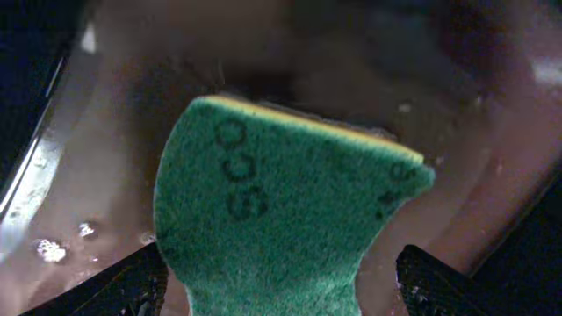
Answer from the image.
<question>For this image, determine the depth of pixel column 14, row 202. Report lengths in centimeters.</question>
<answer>The camera is 9.7 centimeters from pixel column 14, row 202.</answer>
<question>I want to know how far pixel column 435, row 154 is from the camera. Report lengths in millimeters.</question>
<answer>Approximately 107 millimeters.</answer>
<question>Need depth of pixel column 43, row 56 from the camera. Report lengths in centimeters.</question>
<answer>Pixel column 43, row 56 sits about 8.1 centimeters away.</answer>
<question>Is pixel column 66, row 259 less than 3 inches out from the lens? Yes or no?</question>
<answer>No</answer>
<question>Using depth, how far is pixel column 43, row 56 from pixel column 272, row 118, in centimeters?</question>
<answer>Best guess: 7.1 centimeters.</answer>
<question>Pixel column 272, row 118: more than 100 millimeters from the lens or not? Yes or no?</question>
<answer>No</answer>
